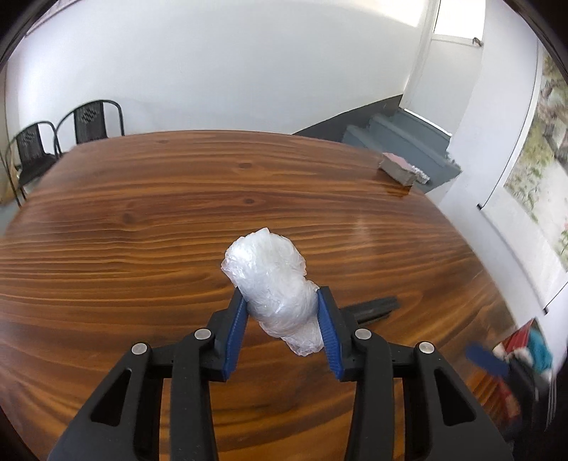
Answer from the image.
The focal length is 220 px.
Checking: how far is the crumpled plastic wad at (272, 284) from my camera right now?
4.1 inches

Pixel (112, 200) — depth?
9.9 inches

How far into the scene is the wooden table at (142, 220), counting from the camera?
9.4 inches

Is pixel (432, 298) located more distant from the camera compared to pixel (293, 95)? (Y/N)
N

